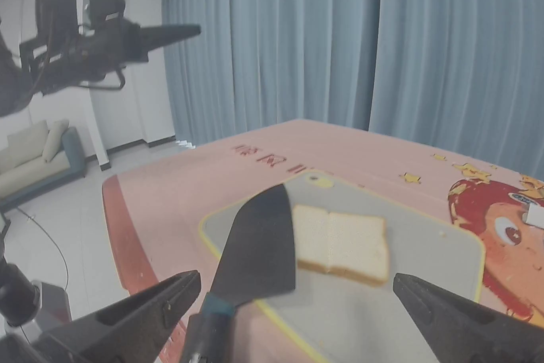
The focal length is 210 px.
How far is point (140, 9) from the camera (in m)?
2.00
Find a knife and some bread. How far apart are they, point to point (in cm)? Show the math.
Knife: pixel (257, 262), depth ~ 15.7 cm
Bread: pixel (334, 243), depth ~ 17.5 cm
Difference in the image plane ~ 6.5 cm
Depth difference = 17.5 - 15.7 = 1.8 cm
Straight-line distance = sqrt(difference in the image plane**2 + depth difference**2) = sqrt(6.5**2 + 1.8**2) = 6.7 cm
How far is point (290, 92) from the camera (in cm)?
138.1
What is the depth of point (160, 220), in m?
0.22
